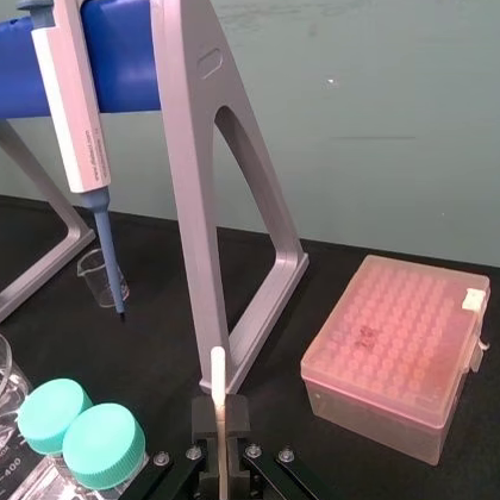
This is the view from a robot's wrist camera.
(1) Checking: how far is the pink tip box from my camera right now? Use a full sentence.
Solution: The pink tip box appears at a camera distance of 0.280 m.
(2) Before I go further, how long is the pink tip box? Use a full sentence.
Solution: At its longest, the pink tip box measures roughly 0.124 m.
